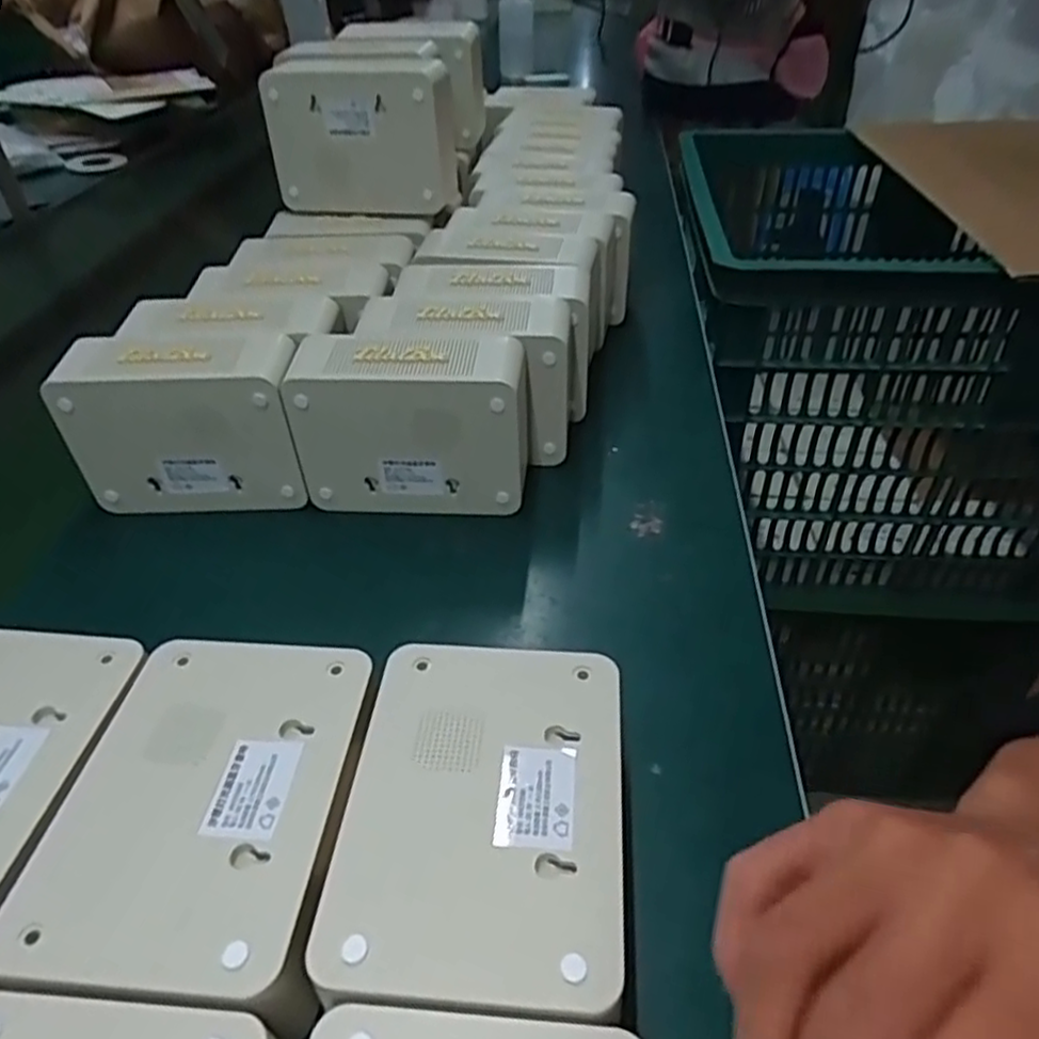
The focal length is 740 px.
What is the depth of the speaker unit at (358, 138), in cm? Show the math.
Edge pixels: (268, 136), (454, 136)
Actual size: about 15.3 cm
Size in the image = 454 - 268 = 186 px
Depth = focal length * actual size / size in the image = 740 * 15.3 / 186 = 60.9 cm
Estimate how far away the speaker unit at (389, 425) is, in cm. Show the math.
Edge pixels: (287, 422), (528, 422)
Actual size: about 15.4 cm
Size in the image = 528 - 287 = 241 px
Depth = focal length * actual size / size in the image = 740 * 15.4 / 241 = 47.3 cm
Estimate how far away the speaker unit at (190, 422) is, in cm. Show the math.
Edge pixels: (49, 414), (285, 414)
Actual size: about 15.3 cm
Size in the image = 285 - 49 = 236 px
Depth = focal length * actual size / size in the image = 740 * 15.3 / 236 = 48.0 cm
